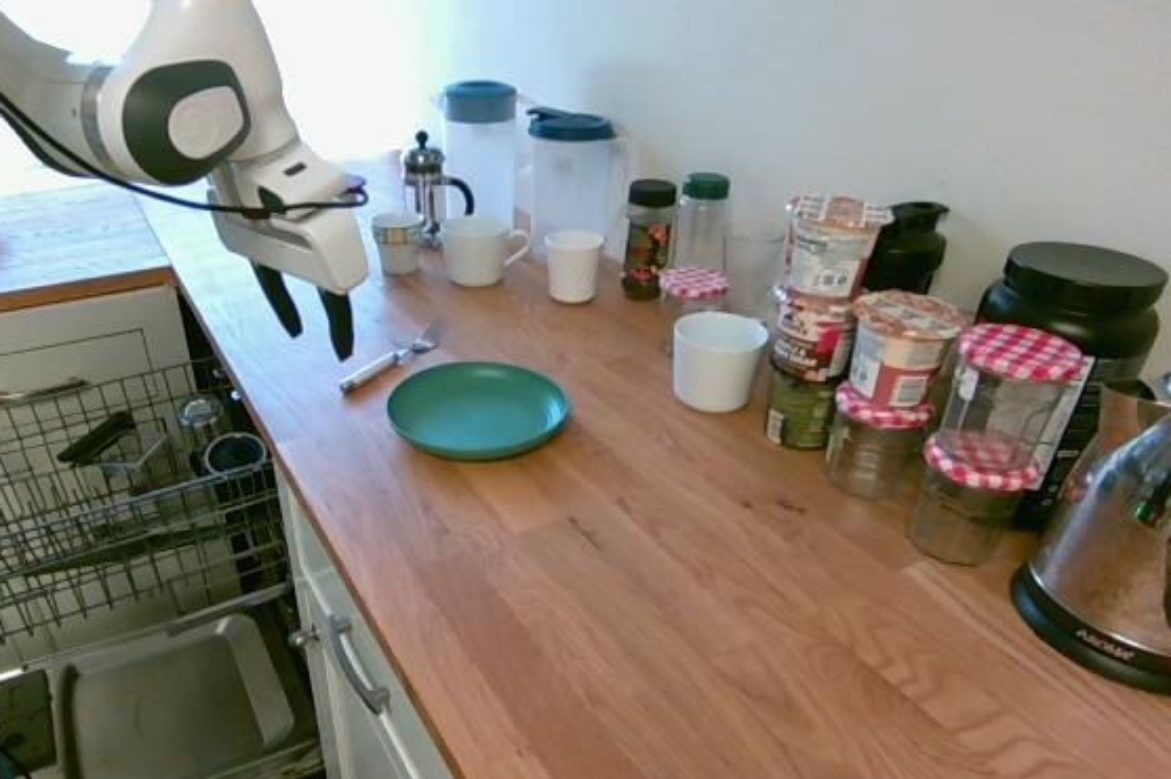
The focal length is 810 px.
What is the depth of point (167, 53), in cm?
60.3
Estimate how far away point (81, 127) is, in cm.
61.4
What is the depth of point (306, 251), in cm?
73.9
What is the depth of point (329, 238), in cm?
71.0
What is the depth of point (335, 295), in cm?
78.2
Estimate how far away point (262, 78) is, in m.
0.666
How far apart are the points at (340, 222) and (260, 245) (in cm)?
12.2
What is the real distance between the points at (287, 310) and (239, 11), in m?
0.303
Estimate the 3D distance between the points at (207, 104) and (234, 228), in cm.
20.2
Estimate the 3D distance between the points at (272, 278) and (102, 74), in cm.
26.6
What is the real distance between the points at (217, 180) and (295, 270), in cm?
10.4
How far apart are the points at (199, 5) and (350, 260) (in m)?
0.223
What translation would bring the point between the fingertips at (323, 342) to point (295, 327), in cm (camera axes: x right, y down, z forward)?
-3.3, -1.8, 1.6
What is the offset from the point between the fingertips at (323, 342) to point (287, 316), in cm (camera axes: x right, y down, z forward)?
-3.9, -2.8, 0.3
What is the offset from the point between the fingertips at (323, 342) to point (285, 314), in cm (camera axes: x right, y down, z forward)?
-4.1, -2.9, 0.0
